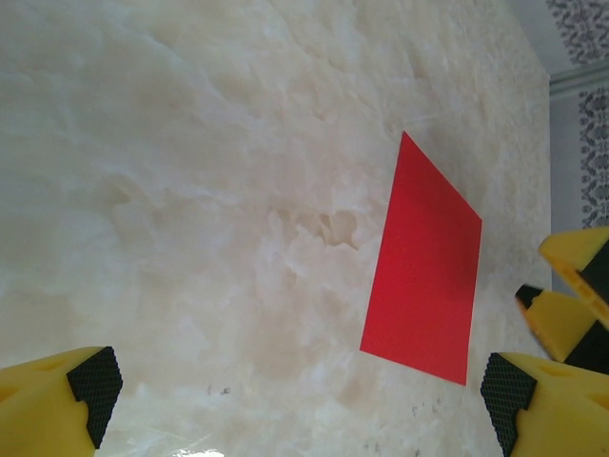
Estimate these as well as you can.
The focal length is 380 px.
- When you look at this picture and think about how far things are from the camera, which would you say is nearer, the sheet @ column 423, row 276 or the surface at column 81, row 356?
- Closer: the surface at column 81, row 356
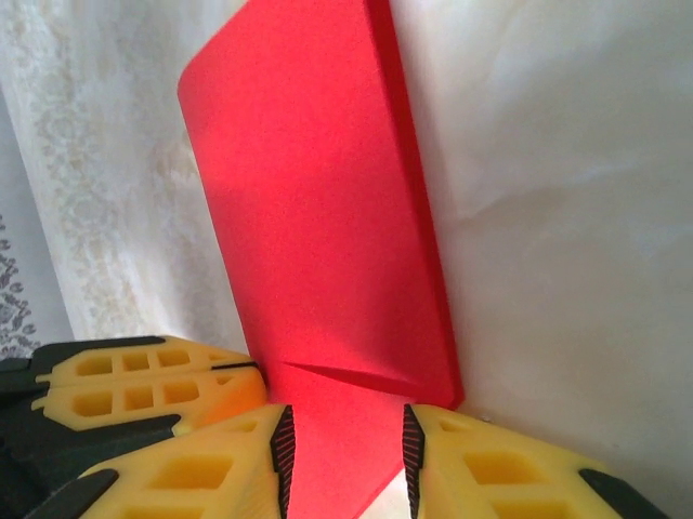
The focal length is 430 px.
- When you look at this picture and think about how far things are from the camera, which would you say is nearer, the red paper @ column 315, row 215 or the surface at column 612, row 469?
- Closer: the surface at column 612, row 469
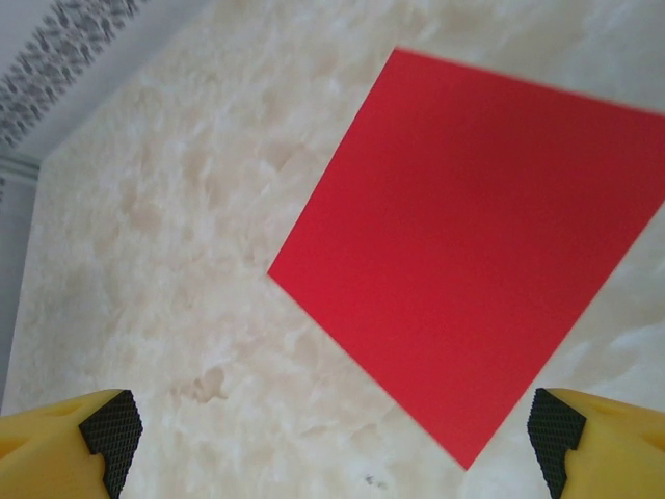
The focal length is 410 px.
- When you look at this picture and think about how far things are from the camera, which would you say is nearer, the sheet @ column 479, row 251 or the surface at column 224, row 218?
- Closer: the sheet @ column 479, row 251
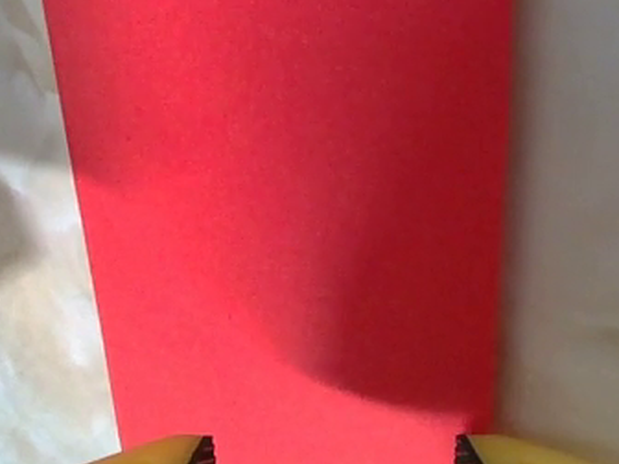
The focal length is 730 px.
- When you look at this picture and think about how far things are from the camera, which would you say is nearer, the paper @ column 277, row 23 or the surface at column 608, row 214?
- Closer: the surface at column 608, row 214
